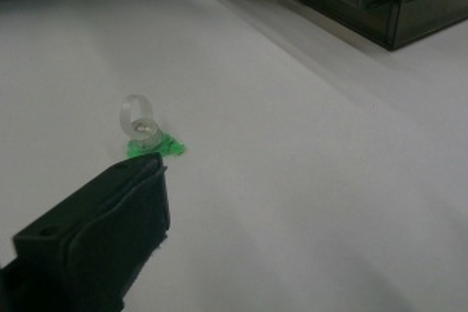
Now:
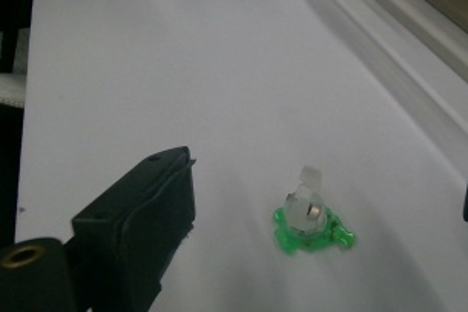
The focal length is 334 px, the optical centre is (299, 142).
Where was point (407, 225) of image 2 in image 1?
[224, 137]
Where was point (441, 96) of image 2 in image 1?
[266, 65]
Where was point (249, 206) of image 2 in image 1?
[112, 142]
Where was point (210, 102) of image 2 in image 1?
[92, 88]
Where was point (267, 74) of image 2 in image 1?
[139, 67]
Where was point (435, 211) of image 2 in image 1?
[245, 127]
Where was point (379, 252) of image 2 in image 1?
[201, 153]
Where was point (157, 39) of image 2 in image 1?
[54, 55]
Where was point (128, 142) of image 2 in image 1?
[22, 118]
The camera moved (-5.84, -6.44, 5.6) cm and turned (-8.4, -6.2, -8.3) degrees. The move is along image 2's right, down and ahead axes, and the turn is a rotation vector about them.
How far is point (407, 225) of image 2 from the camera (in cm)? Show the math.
Match in image 1: (224, 137)
Lens distortion: small
With the camera's turn undone = (224, 137) rotated by (8.4, 6.2, 8.3) degrees = (265, 80)
Parallax in y = 80 - 225 = -145 px
Pixels from centre = 80 - 142 = -62 px
Depth = (focal length * move down - pixels from centre * move ahead) / parallax = (334 * (-6.44) - (-62) * 5.6) / (-145) = (-2150.96 - (-347.2)) / (-145) = -1803.76 / (-145) = 12.4 cm
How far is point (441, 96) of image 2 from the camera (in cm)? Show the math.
Match in image 1: (266, 65)
Lens distortion: small
With the camera's turn undone = (266, 65) rotated by (8.4, 6.2, 8.3) degrees = (317, 10)
Parallax in x = 317 - 441 = -124 px
Pixels from centre = 317 - 299 = 18 px
Depth = (focal length * move right - pixels from centre * move ahead) / parallax = (334 * (-5.84) - 18 * 5.6) / (-124) = (-1950.56 - 100.8) / (-124) = -2051.36 / (-124) = 16.5 cm
